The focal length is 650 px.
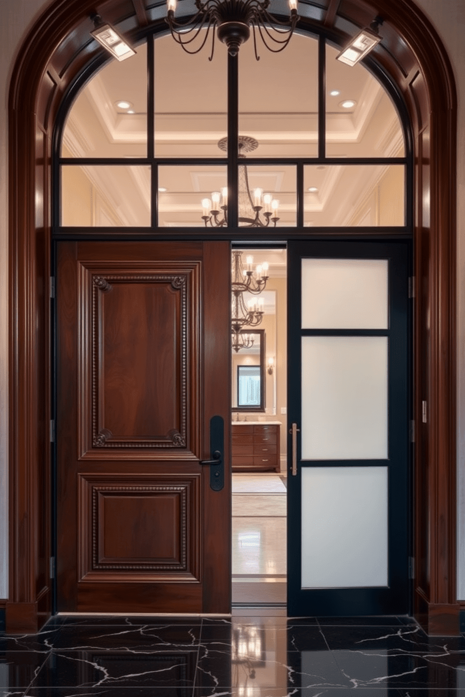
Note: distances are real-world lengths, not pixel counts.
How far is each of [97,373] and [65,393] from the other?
0.22 metres

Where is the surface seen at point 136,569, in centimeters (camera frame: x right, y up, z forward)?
(-56, -130, 378)

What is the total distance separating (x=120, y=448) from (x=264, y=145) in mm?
2005

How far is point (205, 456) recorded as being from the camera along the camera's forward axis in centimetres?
379

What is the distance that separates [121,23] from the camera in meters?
3.82

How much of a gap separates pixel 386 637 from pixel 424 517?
0.68 metres

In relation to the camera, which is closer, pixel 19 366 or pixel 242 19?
pixel 242 19

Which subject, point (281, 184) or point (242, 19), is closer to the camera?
point (242, 19)

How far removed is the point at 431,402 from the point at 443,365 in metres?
0.21

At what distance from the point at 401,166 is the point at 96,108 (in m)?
1.88

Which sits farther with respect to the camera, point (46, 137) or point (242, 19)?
point (46, 137)

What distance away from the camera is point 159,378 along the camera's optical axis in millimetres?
3818

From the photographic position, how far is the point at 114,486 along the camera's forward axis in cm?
380

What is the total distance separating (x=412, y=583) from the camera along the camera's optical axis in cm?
377

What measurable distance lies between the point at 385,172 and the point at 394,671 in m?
2.74

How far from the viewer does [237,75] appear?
3.91 m

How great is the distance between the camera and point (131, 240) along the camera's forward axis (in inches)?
150

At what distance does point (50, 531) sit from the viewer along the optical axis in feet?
12.3

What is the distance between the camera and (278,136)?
388 centimetres

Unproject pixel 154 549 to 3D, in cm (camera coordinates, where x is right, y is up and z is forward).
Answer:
(-46, -118, 378)

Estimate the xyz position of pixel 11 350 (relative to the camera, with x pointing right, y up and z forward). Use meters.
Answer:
(-1.21, -0.01, 3.54)
